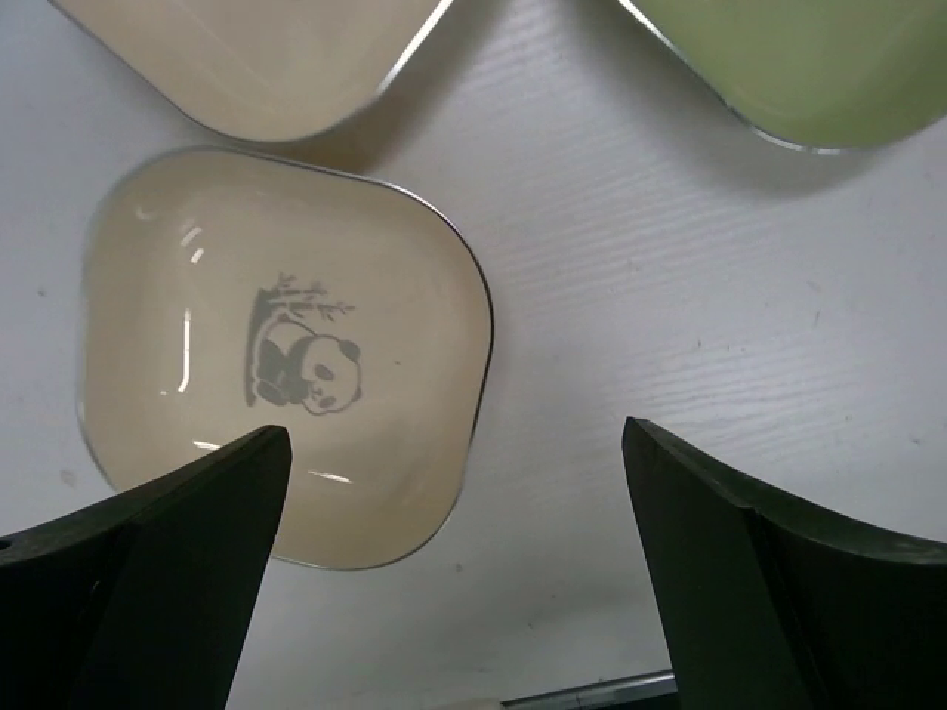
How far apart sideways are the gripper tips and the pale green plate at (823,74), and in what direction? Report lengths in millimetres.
From here, 124mm to the right.

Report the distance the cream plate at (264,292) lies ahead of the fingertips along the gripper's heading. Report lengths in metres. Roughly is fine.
I'd say 0.09m.

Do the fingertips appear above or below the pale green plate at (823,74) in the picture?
In the picture, the fingertips are below the pale green plate at (823,74).

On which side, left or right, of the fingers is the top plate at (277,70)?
Pretty sure it's left.

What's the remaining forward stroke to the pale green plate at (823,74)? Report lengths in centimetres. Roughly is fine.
About 12cm, forward only.

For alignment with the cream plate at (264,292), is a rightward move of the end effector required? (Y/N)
N

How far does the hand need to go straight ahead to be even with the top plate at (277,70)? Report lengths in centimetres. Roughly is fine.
About 14cm, forward only.

